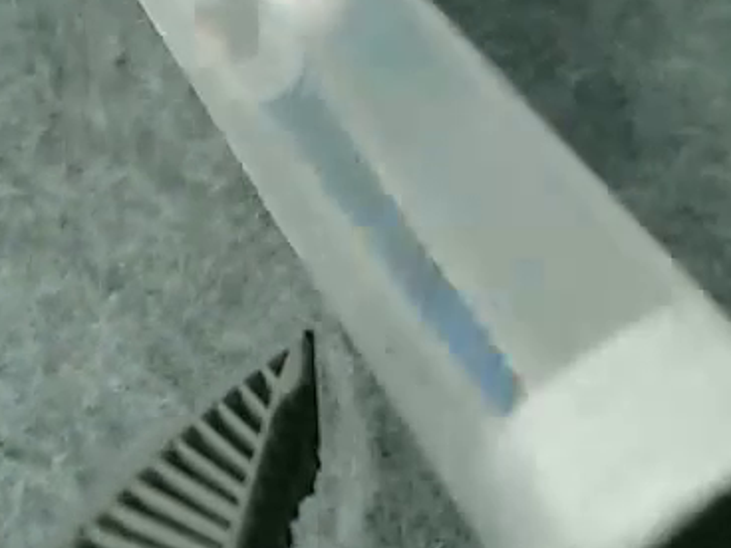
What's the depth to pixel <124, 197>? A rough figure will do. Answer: 28 centimeters.
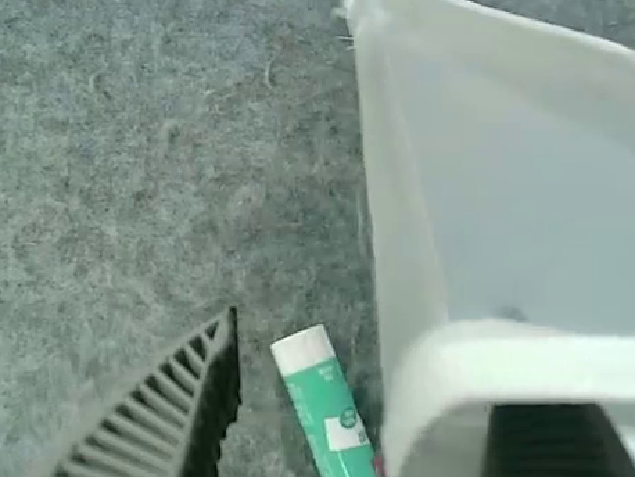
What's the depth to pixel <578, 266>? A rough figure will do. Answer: 25 centimeters.
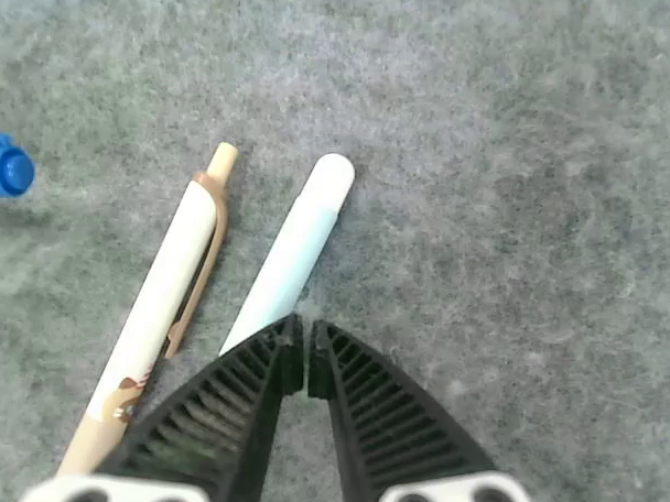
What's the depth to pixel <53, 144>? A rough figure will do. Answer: 14 centimeters.
